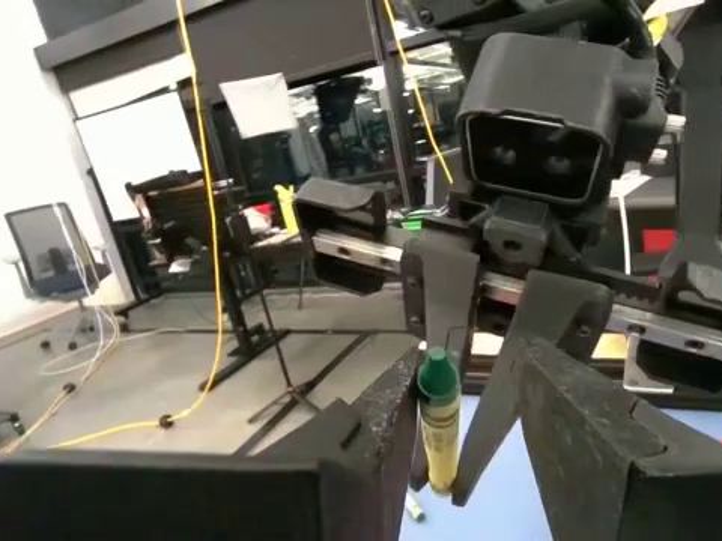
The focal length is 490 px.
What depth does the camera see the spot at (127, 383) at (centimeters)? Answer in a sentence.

From the lens, the spot at (127, 383) is about 321 cm away.

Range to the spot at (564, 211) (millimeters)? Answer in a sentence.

Measured from the camera, the spot at (564, 211) is 175 mm away.

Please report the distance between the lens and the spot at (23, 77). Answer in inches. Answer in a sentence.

The depth of the spot at (23, 77) is 179 in.

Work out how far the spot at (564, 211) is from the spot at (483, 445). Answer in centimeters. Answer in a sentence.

Going straight from the spot at (564, 211) to the spot at (483, 445) covers 9 cm.

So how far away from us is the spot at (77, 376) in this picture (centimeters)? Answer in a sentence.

From the viewpoint of this photo, the spot at (77, 376) is 352 cm away.

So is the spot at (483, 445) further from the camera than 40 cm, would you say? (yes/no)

No.

